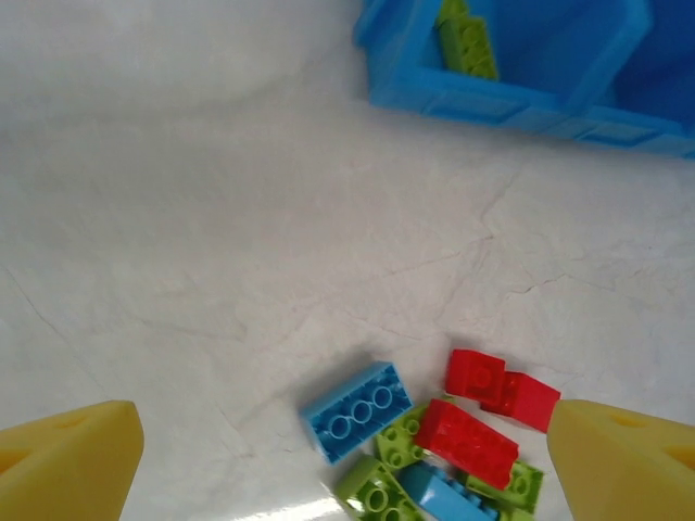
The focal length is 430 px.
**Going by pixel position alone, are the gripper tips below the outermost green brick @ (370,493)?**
No.

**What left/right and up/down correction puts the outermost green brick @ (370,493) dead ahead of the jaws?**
1.7 cm to the right, then 15.8 cm down.

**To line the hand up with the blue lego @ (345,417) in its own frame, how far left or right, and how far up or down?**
0.2 cm to the right, then 11.9 cm down.

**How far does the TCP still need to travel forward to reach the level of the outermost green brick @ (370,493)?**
9.5 cm.

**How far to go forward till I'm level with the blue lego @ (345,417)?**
11.6 cm.

